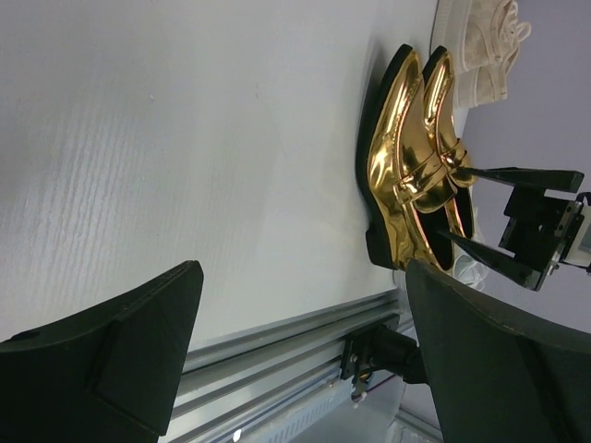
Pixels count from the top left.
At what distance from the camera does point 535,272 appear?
The camera is 370 millimeters from point 535,272.

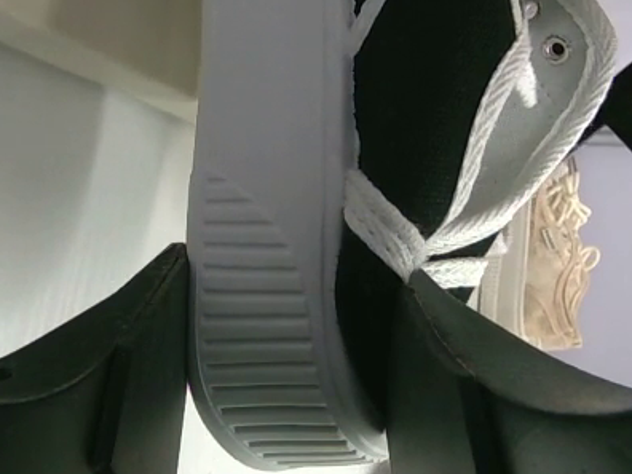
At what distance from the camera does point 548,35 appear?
The camera is 166 millimeters from point 548,35.

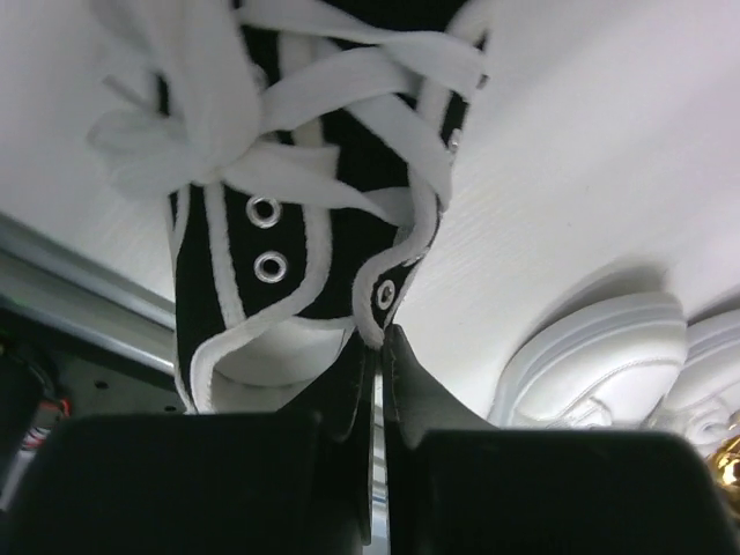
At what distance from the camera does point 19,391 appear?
The camera is 201 millimeters from point 19,391.

